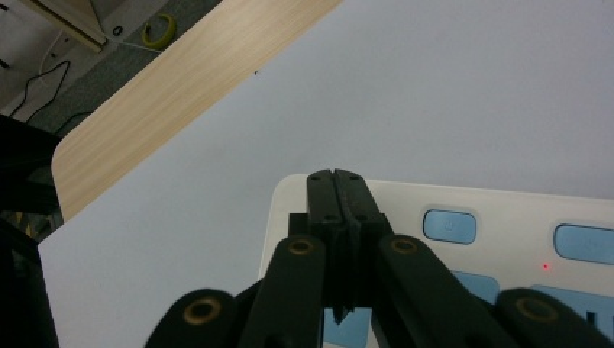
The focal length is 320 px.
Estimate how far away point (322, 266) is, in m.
0.065
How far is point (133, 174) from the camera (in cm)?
21.3
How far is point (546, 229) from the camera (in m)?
0.107
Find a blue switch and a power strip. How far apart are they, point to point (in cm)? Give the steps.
Blue switch: at (448, 226), depth ≈ 11.6 cm
Power strip: at (510, 229), depth ≈ 11.0 cm
Difference in the image plane ≈ 1.9 cm
Depth difference = 11.6 − 11.0 = 0.6 cm
Distance = √(difference in the image plane² + depth difference²) = √(1.9² + 0.6²) = 2.0 cm
